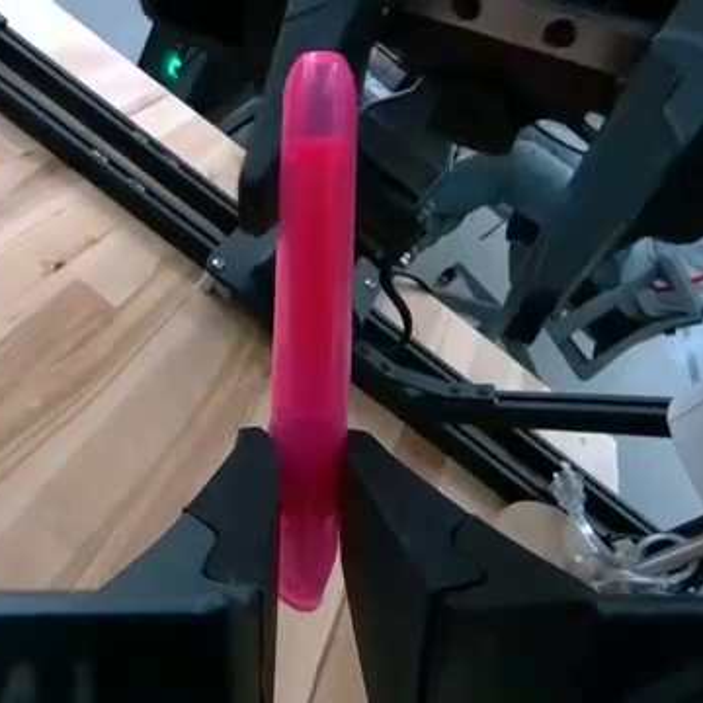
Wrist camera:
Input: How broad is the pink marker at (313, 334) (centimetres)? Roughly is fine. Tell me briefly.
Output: Edge to edge, the pink marker at (313, 334) spans 1 cm.
